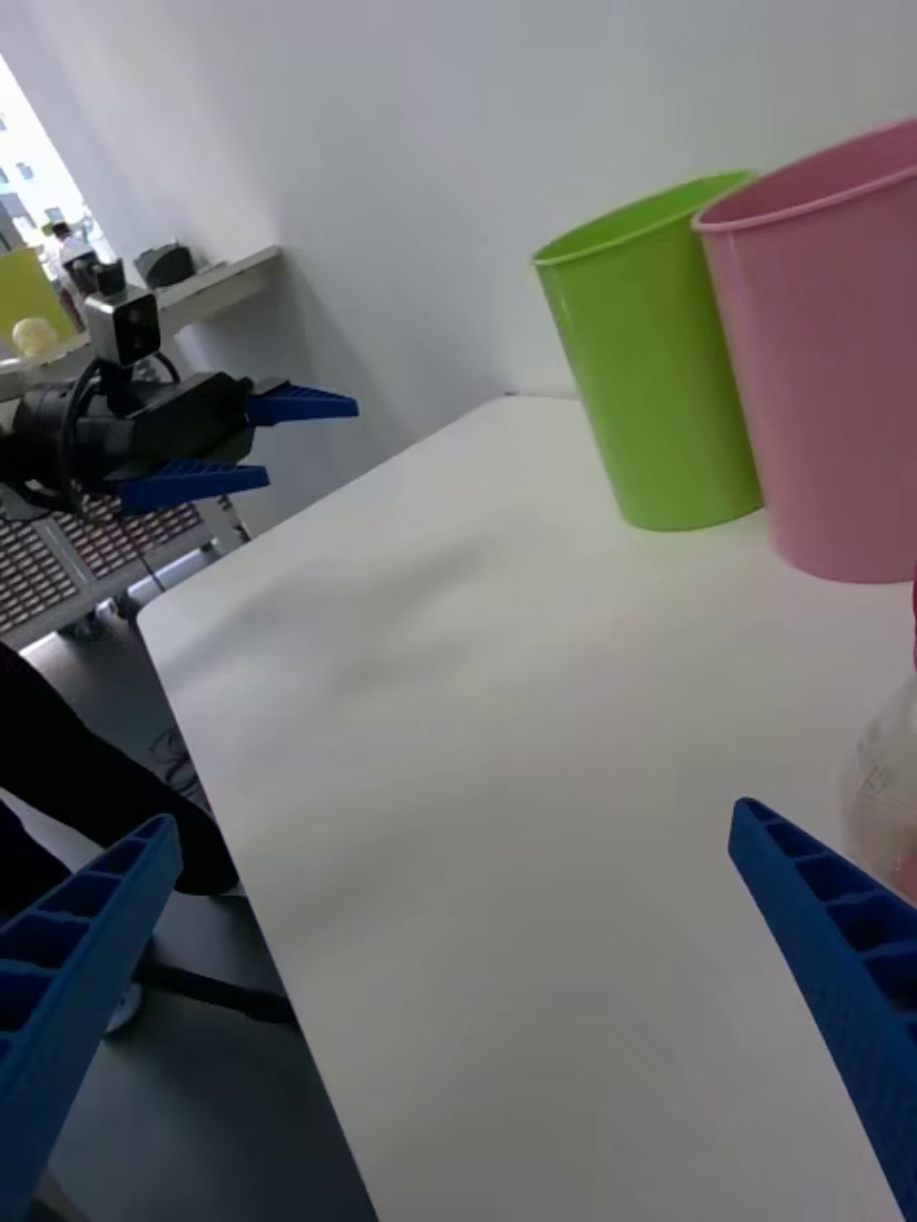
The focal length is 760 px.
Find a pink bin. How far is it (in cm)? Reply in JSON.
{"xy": [816, 291], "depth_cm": 37.2}
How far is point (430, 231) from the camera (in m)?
1.02
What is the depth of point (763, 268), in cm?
38.2
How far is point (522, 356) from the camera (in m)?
1.02
